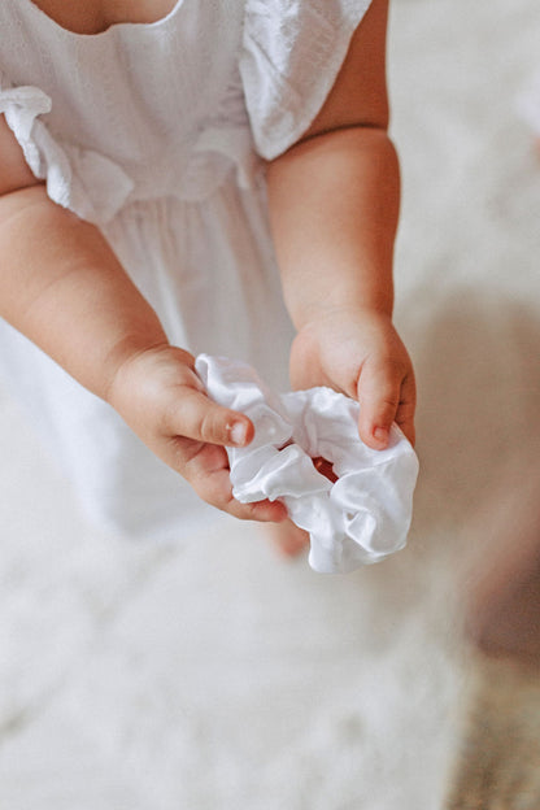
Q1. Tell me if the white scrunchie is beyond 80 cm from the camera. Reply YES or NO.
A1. NO

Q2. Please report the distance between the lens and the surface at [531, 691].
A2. Roughly 43.6 cm from the viewpoint.

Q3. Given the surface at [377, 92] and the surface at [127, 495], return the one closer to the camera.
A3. Going with the surface at [377, 92].

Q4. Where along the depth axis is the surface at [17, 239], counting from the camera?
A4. About 51.7 cm.

